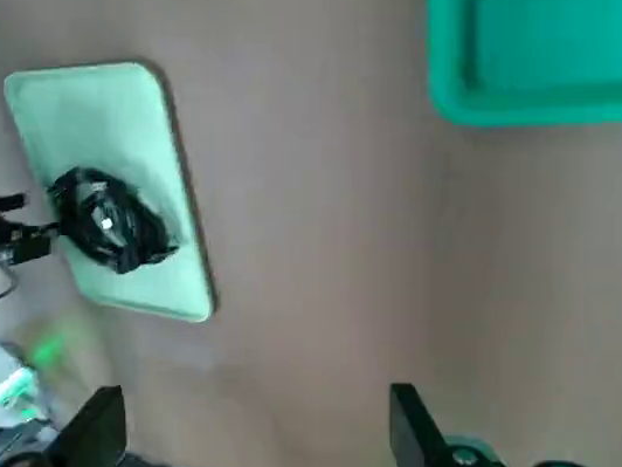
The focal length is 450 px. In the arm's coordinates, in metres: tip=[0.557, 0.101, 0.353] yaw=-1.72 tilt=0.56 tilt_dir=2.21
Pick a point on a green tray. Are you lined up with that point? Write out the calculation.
Green tray: pixel (545, 29)
Going straight down, the gripper lands at: (423, 123)
Gap right in the image ≈ 0.086 m
Gap up in the image ≈ 0.087 m
Image right, in the arm's axes = (cos(yaw), sin(yaw)) = (cos(-1.72), sin(-1.72)) = (-0.149, -0.989)
Image up, in the arm's axes = (-sin(yaw), cos(yaw)) = (0.989, -0.149)
Move = gap right × image right + gap up × image up = 0.086 × (-0.149, -0.989) + 0.087 × (0.989, -0.149) = (0.073, -0.098) m
New position = tip + move = (0.557, 0.101) + (0.073, -0.098) = (0.630, 0.003) m
Distance to move = √(0.073² + (-0.098)²) = 0.122 m
Lined up (within 0.02 m)? 0.122 ≥ 0.02, so no
